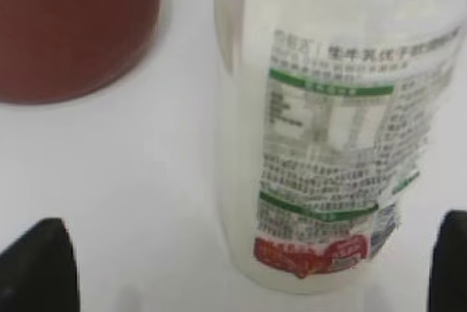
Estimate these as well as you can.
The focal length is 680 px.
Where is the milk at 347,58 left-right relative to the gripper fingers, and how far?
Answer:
1.6 cm to the right
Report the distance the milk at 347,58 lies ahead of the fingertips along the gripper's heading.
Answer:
approx. 1.8 cm
